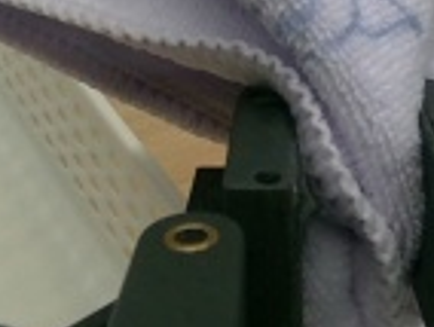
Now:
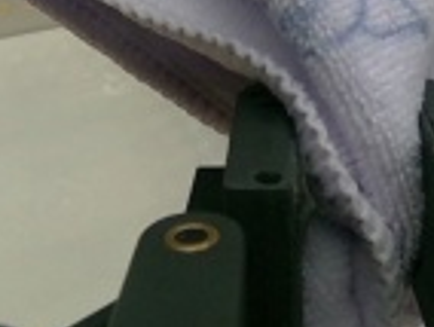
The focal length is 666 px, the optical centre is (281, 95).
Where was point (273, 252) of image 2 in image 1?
on the gripper
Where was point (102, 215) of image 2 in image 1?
out of view
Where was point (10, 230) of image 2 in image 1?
out of view
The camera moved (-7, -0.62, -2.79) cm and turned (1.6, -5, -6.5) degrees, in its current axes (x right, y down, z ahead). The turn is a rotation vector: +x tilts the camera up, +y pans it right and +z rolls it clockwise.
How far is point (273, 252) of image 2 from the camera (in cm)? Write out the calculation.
Match in image 1: it moves with the camera, so can't triangulate
Depth: about 7.6 cm
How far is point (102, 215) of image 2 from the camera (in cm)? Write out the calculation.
Match in image 1: out of view, so can't triangulate
Depth: about 32.8 cm
